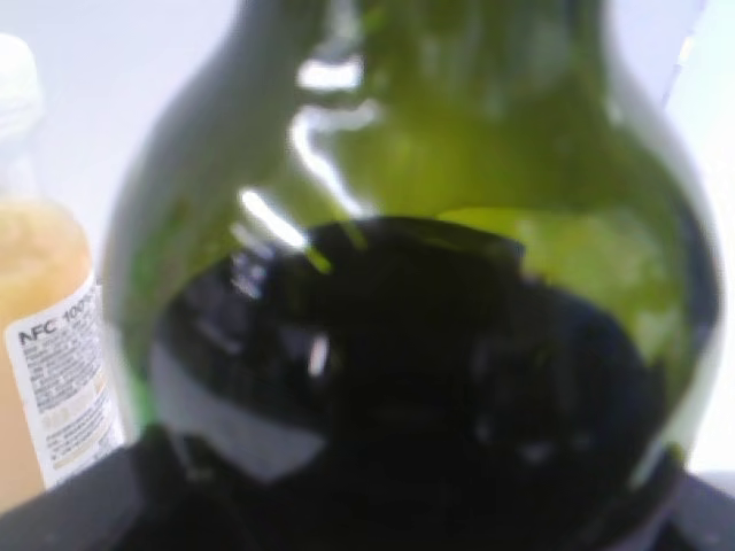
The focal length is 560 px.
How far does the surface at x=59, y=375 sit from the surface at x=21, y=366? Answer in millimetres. 13 mm
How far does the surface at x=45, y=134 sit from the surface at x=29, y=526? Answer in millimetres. 307 mm
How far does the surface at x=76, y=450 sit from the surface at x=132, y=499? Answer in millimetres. 130 mm
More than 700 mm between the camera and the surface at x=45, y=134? No
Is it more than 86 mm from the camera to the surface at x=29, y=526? No
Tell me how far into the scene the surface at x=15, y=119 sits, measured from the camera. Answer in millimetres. 145 mm
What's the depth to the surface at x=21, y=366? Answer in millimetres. 153 mm
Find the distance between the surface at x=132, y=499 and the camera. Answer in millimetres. 71 mm
